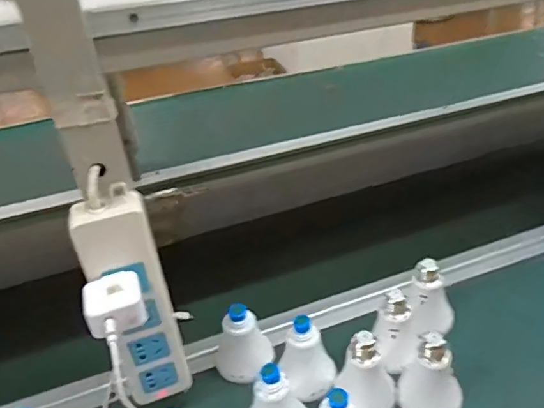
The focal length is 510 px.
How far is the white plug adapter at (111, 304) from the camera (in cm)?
39.7
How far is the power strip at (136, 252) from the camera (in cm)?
45.6
